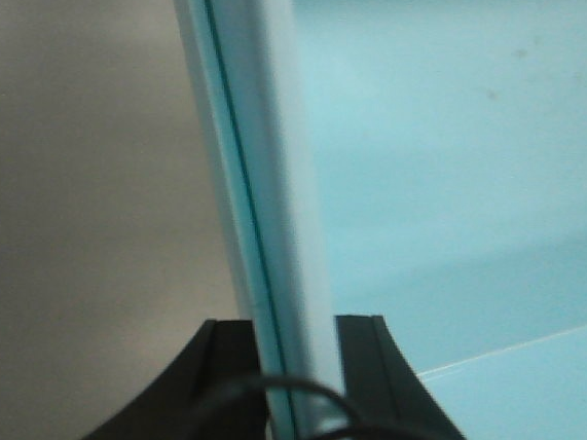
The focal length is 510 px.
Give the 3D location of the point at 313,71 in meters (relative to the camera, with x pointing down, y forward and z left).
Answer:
(-0.053, 0.180, -0.007)

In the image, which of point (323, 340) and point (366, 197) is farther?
point (366, 197)

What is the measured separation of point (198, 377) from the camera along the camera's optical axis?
8.3cm

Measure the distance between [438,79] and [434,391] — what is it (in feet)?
0.403

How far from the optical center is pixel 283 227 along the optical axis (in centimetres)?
7.2

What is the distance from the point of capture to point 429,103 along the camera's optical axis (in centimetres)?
17.9

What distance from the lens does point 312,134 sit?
0.196 meters

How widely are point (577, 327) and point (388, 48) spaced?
14.9cm

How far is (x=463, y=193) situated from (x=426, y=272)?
3.3 centimetres

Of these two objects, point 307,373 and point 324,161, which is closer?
point 307,373

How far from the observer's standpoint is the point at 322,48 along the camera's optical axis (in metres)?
0.174

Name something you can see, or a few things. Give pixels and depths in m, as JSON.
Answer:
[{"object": "pale sky-blue bin wall", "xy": [267, 186], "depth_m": 0.073}]

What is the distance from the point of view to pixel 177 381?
0.269ft

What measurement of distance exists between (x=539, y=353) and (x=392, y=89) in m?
0.131

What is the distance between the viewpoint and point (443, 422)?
0.074 metres

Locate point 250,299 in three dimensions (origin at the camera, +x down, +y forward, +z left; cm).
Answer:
(1.3, 8.5, 0.7)

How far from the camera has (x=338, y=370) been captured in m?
0.080
